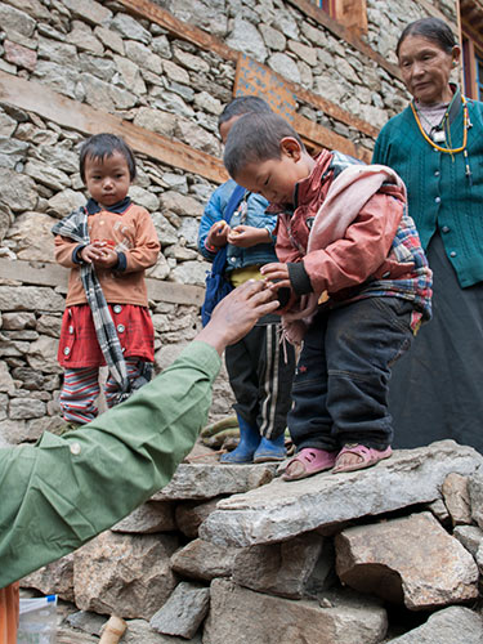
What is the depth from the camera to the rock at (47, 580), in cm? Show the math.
Edge pixels: (20, 582), (73, 582)
Actual size across the line of sight ≈ 23.6 cm
Size in pixels = 73 − 20 = 53 px
Focal length ≈ 600 px
Depth = focal length × actual size / size in pixels = 600 × 23.6 / 53 = 267.2 cm
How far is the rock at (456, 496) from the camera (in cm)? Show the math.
Edge pixels: (454, 472), (458, 525)
Actual size across the line of sight ≈ 16.6 cm
Size in pixels = √((458 − 454)² + (525 − 472)²) = 53 px
Depth = focal length × actual size / size in pixels = 600 × 16.6 / 53 = 187.9 cm
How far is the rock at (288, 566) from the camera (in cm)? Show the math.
Edge pixels: (231, 580), (334, 556)
Actual size across the line of sight ≈ 32.0 cm
Size in pixels = √((334 − 231)² + (580 − 556)²) = 106 px
Depth = focal length × actual size / size in pixels = 600 × 32.0 / 106 = 181.1 cm
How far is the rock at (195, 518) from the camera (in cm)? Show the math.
Edge pixels: (175, 509), (215, 509)
Actual size across the line of sight ≈ 15.8 cm
Size in pixels = 215 − 175 = 40 px
Depth = focal length × actual size / size in pixels = 600 × 15.8 / 40 = 237.0 cm
